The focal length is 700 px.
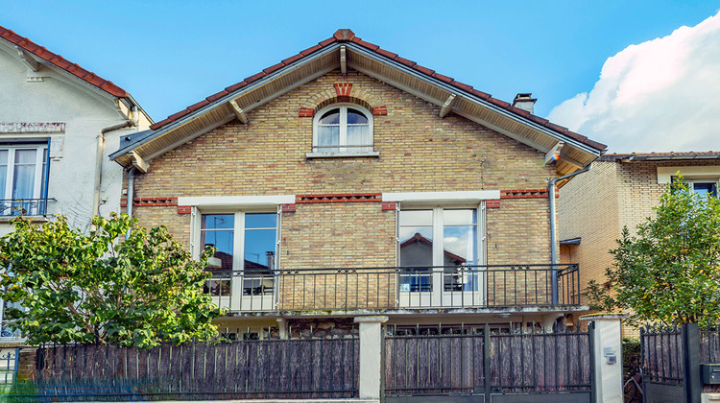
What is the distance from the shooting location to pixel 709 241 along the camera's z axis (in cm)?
1312

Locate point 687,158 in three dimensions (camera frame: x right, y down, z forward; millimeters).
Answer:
(7391, -963, 15891)

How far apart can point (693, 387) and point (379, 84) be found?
7817mm

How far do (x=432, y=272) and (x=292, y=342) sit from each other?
4.16 metres

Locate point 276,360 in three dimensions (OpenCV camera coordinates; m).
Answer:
(-1.16, 2.20, 9.77)

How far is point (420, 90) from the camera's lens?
45.4 feet

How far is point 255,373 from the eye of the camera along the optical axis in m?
9.70

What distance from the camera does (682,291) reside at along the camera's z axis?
12.9 metres

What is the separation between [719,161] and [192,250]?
38.9 ft

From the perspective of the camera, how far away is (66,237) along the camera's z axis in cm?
1014

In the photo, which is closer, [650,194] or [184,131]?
[184,131]

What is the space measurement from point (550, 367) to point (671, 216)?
5.19 metres

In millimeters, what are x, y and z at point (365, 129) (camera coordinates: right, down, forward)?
(105, -1440, 14000)

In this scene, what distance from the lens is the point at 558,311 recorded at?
12352mm

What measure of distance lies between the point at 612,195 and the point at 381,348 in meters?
9.48

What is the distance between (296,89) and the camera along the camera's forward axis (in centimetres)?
1410

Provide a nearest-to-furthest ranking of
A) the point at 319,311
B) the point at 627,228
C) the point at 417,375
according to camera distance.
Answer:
the point at 417,375 → the point at 319,311 → the point at 627,228

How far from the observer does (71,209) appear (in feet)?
44.2

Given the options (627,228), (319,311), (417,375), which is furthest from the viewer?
(627,228)

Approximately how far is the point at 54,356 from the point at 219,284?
3.90 m

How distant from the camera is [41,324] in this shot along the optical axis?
32.4ft

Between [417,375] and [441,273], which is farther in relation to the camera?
[441,273]
